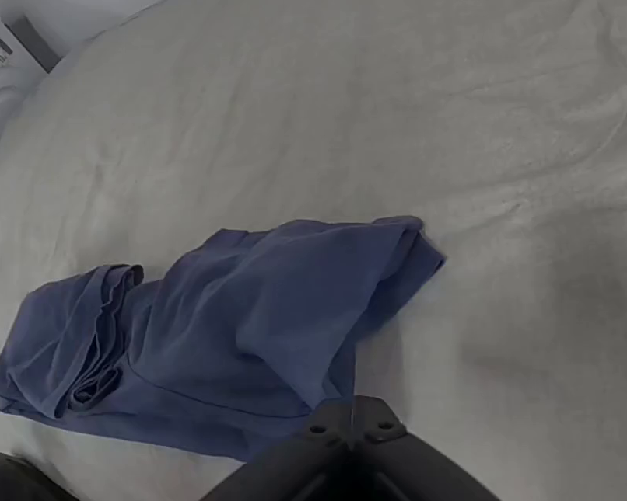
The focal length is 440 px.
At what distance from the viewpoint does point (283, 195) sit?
1.206 feet

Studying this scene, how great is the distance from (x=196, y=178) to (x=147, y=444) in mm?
260

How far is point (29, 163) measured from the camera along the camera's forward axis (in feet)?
2.572

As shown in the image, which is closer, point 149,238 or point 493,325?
point 493,325

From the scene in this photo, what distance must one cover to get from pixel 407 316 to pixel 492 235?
0.073m

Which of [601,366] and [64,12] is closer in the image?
[601,366]

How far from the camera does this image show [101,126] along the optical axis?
67.1cm

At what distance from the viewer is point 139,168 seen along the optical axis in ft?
1.686

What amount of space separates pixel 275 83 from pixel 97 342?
325mm

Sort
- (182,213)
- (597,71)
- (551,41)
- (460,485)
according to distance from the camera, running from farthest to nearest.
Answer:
(182,213)
(551,41)
(597,71)
(460,485)

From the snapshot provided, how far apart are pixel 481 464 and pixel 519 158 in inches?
7.87

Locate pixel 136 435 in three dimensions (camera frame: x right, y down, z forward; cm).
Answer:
(-13.0, 13.6, 29.2)

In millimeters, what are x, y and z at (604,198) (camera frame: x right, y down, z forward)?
(179, -30, 231)

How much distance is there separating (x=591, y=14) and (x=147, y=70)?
70.0 cm

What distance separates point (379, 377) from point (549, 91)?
24.6cm

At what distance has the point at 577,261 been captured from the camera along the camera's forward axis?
0.223 meters

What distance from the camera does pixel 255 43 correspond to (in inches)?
22.03

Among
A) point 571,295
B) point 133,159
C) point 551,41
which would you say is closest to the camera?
point 571,295

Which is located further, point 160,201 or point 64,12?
point 64,12

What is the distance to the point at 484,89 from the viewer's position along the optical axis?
32.5 centimetres

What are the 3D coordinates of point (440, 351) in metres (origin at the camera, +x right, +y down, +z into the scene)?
(0.071, 0.058, 0.241)

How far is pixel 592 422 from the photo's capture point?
0.590 feet

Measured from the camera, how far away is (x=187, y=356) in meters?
0.253
